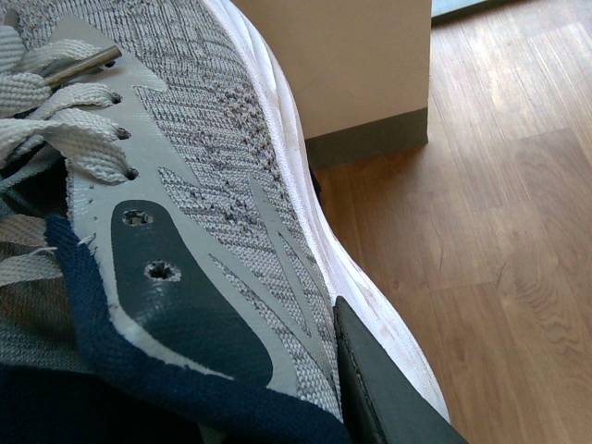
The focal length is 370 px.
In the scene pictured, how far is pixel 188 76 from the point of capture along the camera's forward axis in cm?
10.6

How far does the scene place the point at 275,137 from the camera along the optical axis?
0.113 metres

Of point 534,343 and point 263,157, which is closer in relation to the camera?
point 263,157

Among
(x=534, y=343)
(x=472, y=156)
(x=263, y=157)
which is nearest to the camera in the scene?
(x=263, y=157)

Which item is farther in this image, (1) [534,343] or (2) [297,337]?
(1) [534,343]

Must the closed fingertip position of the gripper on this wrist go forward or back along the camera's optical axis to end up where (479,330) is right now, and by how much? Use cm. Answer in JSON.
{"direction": "forward", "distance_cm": 49.3}

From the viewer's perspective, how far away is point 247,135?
10.3cm

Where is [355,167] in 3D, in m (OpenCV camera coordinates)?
(0.123, -0.121, 0.762)

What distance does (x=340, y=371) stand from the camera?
0.075 m

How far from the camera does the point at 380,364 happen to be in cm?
7.2

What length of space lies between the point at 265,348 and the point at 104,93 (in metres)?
0.072

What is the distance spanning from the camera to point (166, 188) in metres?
0.075

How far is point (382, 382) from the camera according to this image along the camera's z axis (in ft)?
0.222

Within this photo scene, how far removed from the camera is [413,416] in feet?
0.200

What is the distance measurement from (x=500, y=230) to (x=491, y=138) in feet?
0.654

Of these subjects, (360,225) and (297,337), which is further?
(360,225)

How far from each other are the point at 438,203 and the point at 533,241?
17.1 cm

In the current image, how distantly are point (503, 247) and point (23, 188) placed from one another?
0.698 m

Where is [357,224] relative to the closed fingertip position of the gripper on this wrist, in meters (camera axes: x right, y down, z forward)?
(0.115, -0.027, 0.643)

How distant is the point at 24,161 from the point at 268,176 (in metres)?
0.056

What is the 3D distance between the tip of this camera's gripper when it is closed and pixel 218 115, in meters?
0.061

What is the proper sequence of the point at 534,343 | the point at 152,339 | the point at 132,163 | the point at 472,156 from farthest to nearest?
the point at 472,156
the point at 534,343
the point at 132,163
the point at 152,339

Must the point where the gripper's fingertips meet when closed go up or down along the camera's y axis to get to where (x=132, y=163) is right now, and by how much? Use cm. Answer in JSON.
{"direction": "up", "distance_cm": 3.6}

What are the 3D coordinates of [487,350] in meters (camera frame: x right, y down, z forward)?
(0.304, 0.196, 0.580)

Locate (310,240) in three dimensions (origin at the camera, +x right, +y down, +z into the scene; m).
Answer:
(0.004, 0.004, 0.102)

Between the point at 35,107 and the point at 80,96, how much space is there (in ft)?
0.040

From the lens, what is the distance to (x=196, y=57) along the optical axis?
0.112 m
